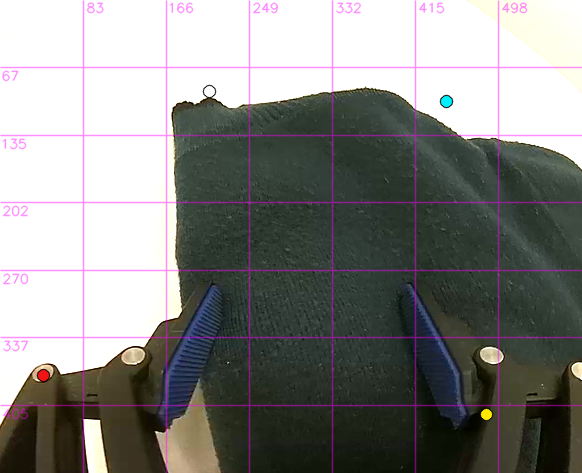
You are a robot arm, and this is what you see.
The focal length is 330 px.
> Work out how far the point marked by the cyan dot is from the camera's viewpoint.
roughly 26.8 centimeters
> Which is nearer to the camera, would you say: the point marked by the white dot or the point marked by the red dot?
the point marked by the red dot
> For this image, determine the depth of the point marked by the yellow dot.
roughly 5.9 centimeters
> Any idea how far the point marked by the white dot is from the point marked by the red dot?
roughly 21.7 centimeters
